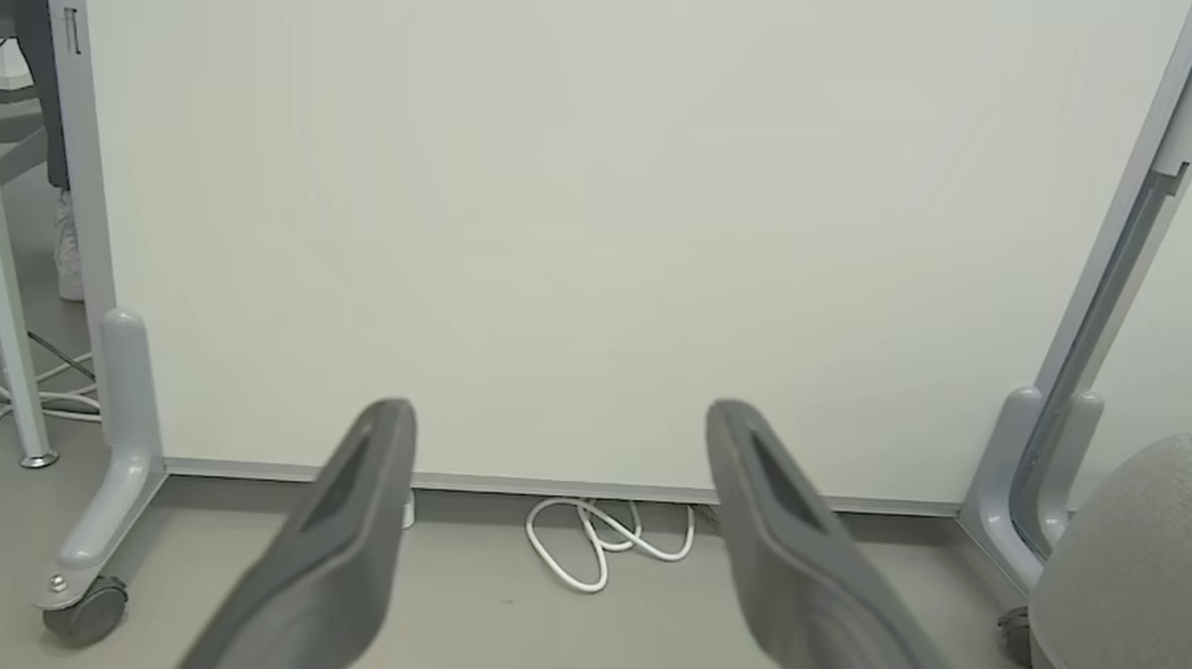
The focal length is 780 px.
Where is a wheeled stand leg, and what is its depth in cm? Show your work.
Pixel: (82, 596)
Endpoints: (70, 642), (147, 347)
Apparent size = √((147 − 70)² + (642 − 347)²) = 305 px
True size ≈ 28.1 cm
Depth = focal length × true size / apparent size = 780 × 28.1 / 305 = 71.9 cm
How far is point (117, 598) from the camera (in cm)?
70.7
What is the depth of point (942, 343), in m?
0.843
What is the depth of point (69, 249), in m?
1.401
